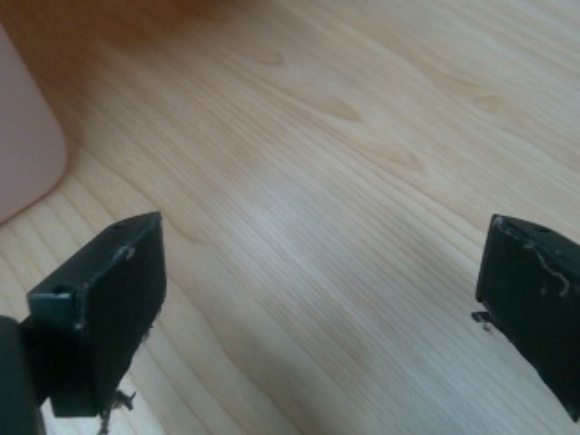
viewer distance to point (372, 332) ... 14.0 centimetres
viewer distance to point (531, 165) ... 18.3 centimetres
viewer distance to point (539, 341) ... 7.7 centimetres
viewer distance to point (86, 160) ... 16.1 centimetres
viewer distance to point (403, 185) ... 17.1 centimetres
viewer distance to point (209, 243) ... 14.9 centimetres
